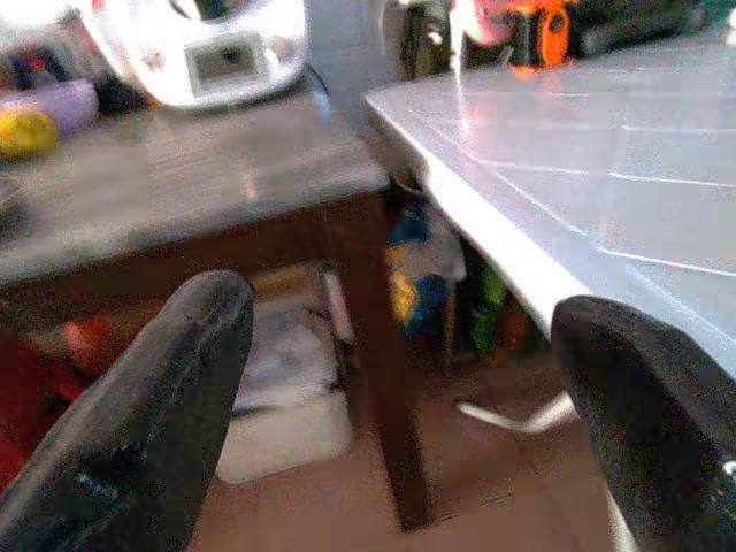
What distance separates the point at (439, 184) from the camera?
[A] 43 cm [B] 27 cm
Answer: [A]
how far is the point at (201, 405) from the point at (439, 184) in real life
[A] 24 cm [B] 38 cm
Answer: [B]
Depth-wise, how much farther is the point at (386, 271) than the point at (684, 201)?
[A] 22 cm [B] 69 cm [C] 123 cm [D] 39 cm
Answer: [A]
